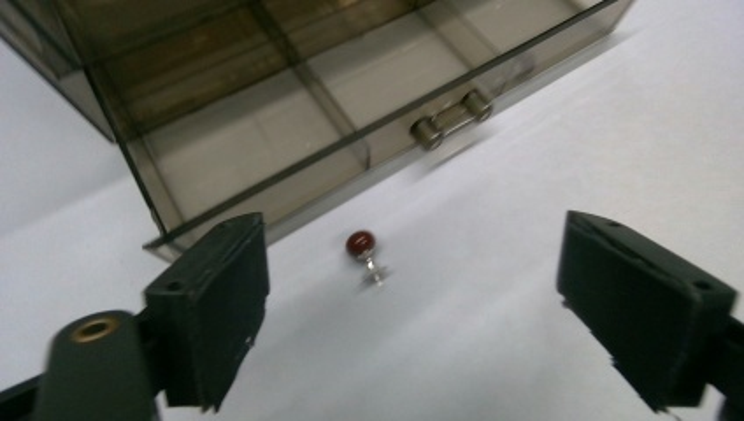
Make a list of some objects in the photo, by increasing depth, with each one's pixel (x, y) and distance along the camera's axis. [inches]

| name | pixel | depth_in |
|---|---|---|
| red bead earring | [360, 244] | 5.3 |
| transparent grey plastic box | [218, 111] | 6.6 |

